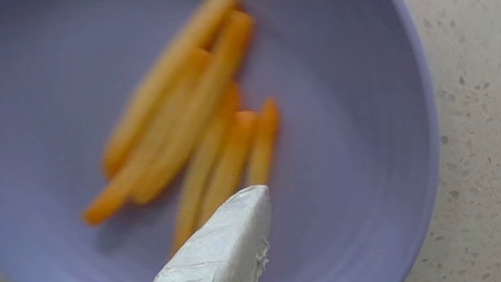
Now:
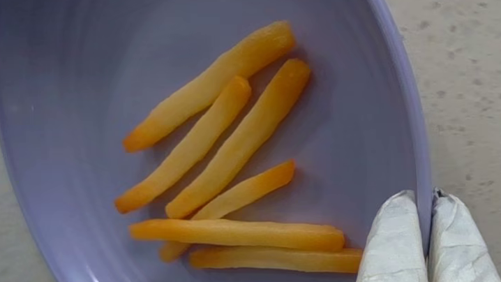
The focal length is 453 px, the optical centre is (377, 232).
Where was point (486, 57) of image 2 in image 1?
out of view
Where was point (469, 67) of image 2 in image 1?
out of view
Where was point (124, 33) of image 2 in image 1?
out of view
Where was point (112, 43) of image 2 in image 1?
out of view
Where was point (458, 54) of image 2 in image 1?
out of view
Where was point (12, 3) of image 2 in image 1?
out of view
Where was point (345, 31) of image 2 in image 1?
out of view
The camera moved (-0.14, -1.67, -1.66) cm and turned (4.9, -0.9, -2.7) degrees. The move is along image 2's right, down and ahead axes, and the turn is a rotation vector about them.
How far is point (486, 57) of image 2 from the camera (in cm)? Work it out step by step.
Same point in image 1: out of view, so can't triangulate
Estimated depth ≈ 16.8 cm
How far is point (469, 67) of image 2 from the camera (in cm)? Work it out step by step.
Same point in image 1: out of view, so can't triangulate
Estimated depth ≈ 17.0 cm
